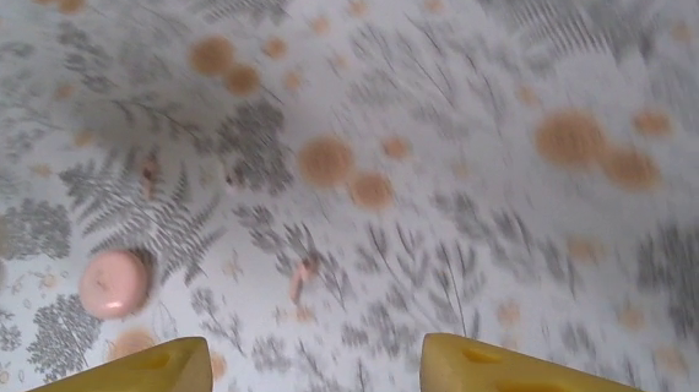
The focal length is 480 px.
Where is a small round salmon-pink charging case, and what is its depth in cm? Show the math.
Location: (114, 282)
Endpoints: (80, 284), (147, 284)
Span in the image = 147 − 80 = 67 px
Physical span ≈ 4.8 cm
Depth = focal length × physical span ÷ span in the image = 480 × 4.8 ÷ 67 = 34.4 cm
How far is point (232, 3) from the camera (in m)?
0.436
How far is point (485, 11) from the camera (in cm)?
38.5
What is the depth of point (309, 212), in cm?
34.7
